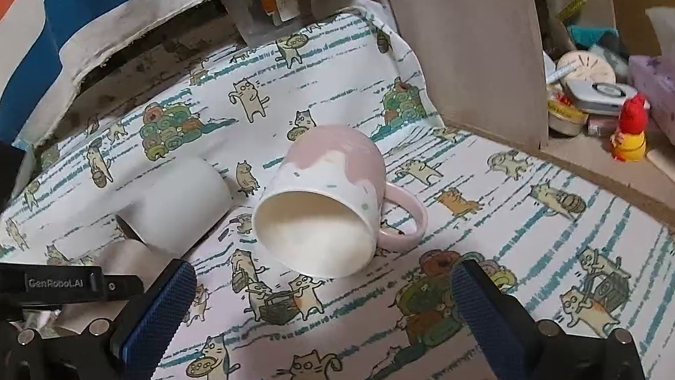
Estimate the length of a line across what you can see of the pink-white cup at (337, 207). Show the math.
True size: about 10.4 cm
Edge pixels: (274, 258), (385, 169)
Size in pixels = sqrt((385 - 274)^2 + (258 - 169)^2) = 142 px
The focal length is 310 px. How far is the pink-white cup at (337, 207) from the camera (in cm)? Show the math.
Depth = focal length * true size / size in pixels = 310 * 10.4 / 142 = 22.7 cm
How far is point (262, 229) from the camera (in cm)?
20.6
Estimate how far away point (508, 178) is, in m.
0.23
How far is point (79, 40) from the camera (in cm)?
21.7
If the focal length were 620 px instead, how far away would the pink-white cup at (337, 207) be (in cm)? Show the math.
Depth = focal length * true size / size in pixels = 620 * 10.4 / 142 = 45.4 cm
